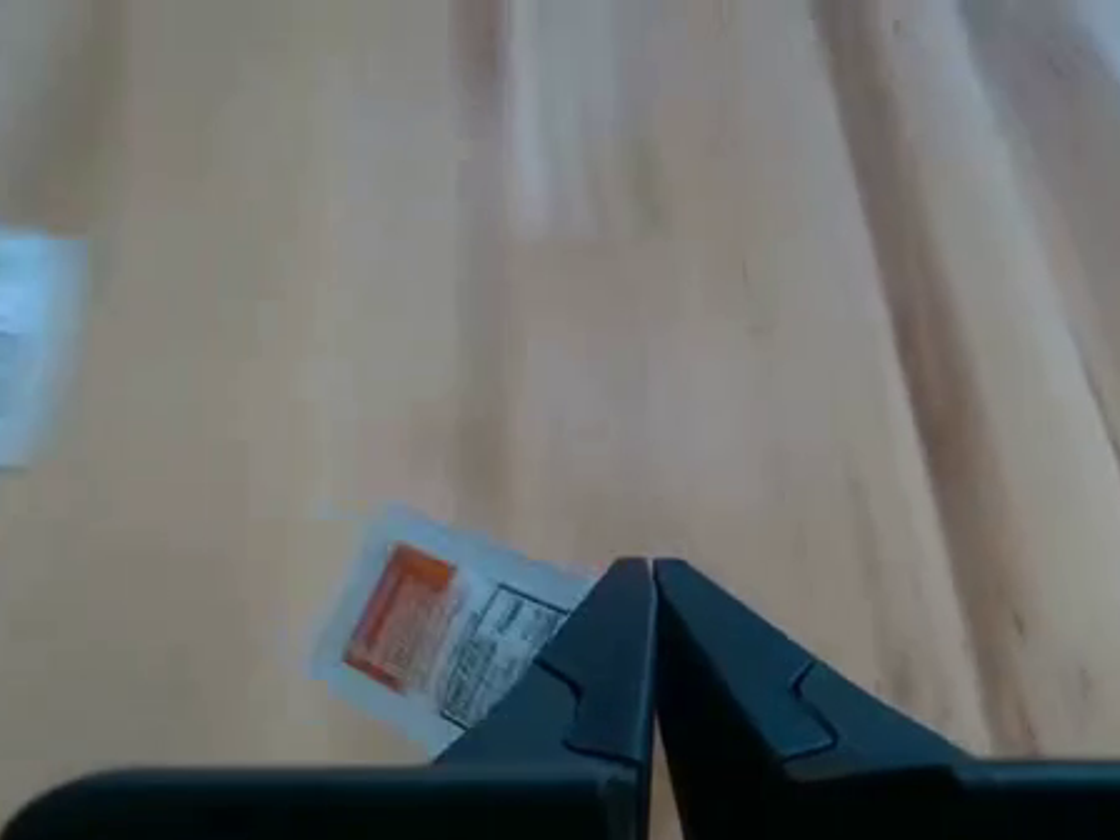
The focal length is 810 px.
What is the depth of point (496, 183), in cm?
19.0
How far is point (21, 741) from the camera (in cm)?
13.5
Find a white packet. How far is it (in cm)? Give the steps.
Pixel: (453, 608)
Edge pixels: (403, 727), (486, 540)
Apparent span = sqrt((486 - 403)^2 + (727 - 540)^2) = 205 px
Real span ≈ 3.6 cm
Distance from the camera = focal length * real span / apparent span = 810 * 3.6 / 205 = 14.2 cm
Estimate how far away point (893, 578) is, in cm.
15.7
